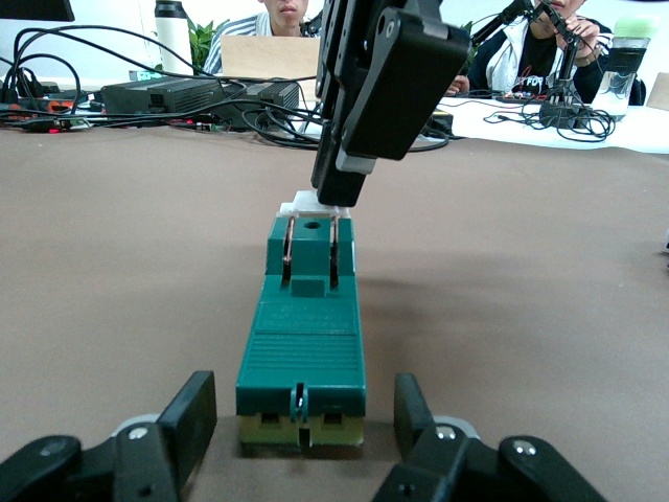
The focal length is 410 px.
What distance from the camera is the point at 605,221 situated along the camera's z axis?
0.34 meters

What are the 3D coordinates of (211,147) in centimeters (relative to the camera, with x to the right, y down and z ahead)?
(-16.3, -13.9, 52.4)

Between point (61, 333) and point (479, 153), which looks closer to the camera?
point (61, 333)

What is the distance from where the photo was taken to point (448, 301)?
22.9cm

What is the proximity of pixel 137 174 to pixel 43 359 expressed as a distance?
0.29 m

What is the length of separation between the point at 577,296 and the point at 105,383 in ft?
0.82

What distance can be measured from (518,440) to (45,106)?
2.727 feet

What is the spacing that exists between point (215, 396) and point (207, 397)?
0.69 inches

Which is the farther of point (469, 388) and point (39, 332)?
point (39, 332)

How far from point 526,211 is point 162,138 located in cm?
47.6

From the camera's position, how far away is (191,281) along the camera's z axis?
0.24 m

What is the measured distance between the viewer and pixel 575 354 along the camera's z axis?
0.631 ft

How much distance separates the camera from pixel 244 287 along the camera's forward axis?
0.24 m

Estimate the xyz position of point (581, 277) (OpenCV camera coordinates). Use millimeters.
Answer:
(156, 14, 257)

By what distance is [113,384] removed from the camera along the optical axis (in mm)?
167

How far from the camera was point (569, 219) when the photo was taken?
1.141 ft

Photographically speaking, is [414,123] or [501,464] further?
[414,123]

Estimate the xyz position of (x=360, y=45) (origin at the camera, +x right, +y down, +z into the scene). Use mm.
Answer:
(10, -91, 174)

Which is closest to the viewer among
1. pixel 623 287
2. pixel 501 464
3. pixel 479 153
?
pixel 501 464

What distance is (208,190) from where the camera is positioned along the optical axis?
381 mm

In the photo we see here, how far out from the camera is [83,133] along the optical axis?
0.58 m

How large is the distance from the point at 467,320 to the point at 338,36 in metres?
0.16

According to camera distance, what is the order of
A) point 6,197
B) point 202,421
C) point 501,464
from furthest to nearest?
1. point 6,197
2. point 202,421
3. point 501,464
